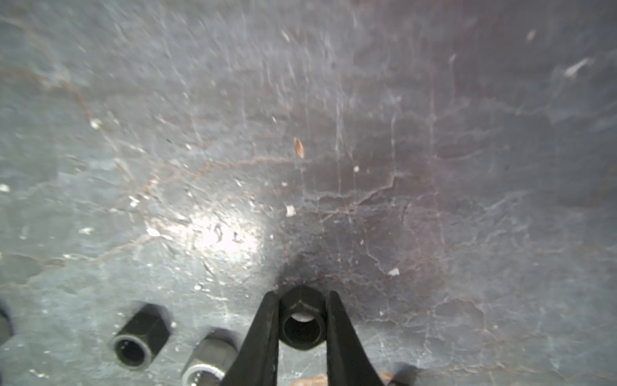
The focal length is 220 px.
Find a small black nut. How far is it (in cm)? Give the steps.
Location: (138, 342)
Endpoints: (126, 323), (157, 353)
Size in pixels = sqrt((157 - 126)**2 + (353 - 323)**2) = 43 px
Real size ~ 2.0 cm
Depth = focal length * real size / size in pixels = 220 * 2.0 / 43 = 10.2 cm
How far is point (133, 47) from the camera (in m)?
0.082
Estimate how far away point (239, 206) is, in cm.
9.4
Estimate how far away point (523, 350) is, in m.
0.101
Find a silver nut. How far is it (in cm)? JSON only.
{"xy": [213, 357], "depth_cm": 10.2}
